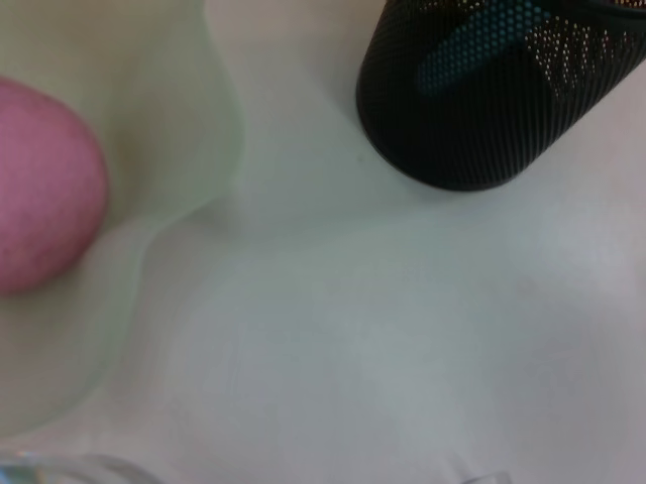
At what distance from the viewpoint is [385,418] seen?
0.21 meters

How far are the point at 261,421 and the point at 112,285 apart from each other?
0.07 m

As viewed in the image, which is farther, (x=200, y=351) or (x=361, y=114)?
(x=361, y=114)

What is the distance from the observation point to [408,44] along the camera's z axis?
0.20 m

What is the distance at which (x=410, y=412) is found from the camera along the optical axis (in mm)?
211

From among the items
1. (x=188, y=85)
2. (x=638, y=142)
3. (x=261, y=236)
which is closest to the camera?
(x=188, y=85)

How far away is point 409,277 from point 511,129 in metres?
0.06

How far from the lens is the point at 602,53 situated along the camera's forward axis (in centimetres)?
16.9

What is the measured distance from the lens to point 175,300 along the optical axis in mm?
210

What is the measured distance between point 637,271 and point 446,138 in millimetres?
97

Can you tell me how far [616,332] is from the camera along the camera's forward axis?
23.4cm

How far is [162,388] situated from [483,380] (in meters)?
0.11

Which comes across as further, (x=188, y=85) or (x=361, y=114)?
(x=361, y=114)

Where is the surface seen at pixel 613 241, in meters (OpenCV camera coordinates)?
(0.118, -0.001, 0.247)

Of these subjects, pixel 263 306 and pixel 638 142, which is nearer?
pixel 263 306

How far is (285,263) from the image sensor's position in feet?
0.73

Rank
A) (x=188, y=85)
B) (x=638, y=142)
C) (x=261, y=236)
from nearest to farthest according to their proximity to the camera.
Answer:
(x=188, y=85), (x=261, y=236), (x=638, y=142)

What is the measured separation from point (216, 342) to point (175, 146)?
0.218 ft

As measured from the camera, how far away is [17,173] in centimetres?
15.9

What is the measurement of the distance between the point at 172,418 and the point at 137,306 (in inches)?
1.54

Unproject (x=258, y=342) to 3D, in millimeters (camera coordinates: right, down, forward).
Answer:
(-19, 34, 210)

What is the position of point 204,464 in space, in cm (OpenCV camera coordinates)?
(-3.5, 6.9, 19.5)

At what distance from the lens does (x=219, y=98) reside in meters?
0.19
